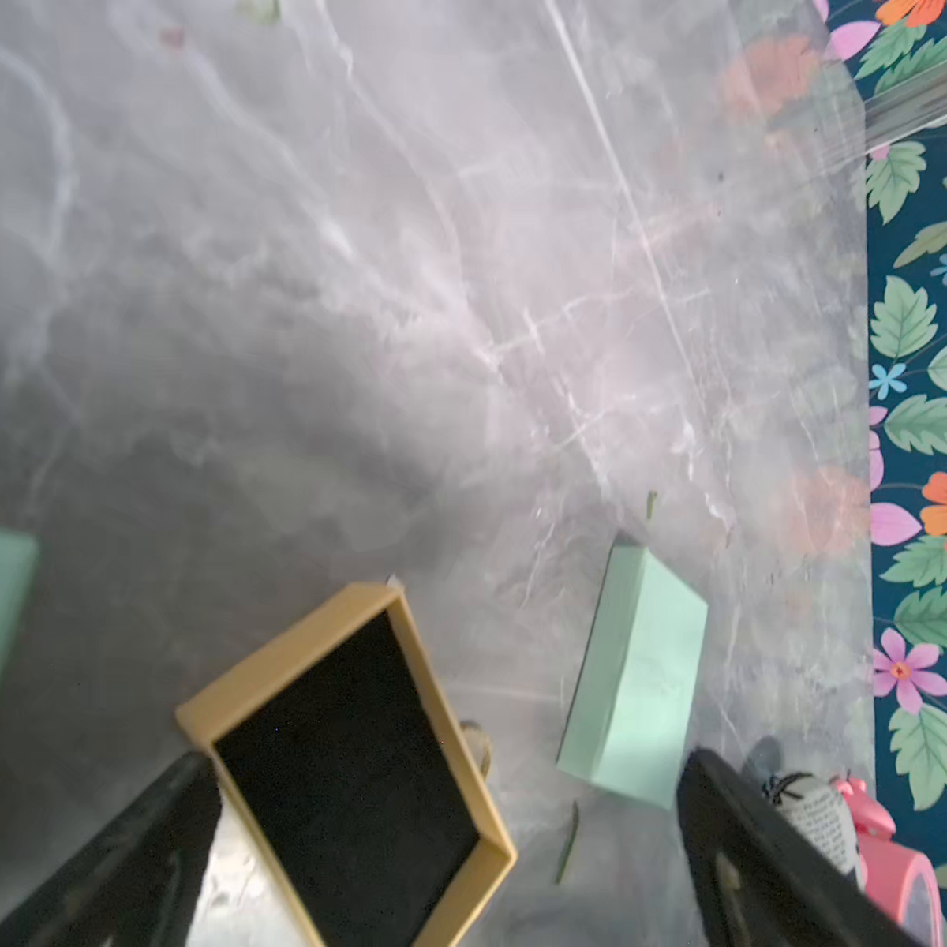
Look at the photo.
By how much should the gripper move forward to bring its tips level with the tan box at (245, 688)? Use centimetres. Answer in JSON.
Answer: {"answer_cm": 1.8}
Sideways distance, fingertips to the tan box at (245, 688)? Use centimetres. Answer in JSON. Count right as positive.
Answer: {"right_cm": -4.4}
